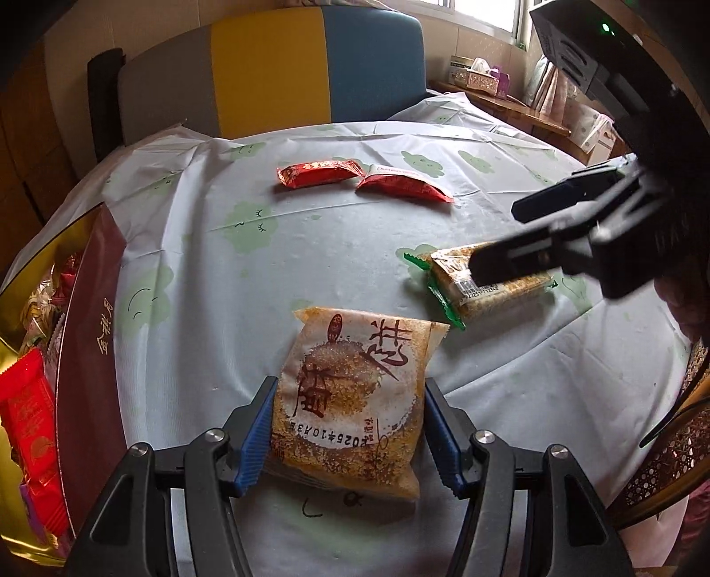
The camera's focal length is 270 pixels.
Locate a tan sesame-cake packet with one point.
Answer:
355,400
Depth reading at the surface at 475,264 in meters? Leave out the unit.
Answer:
0.109
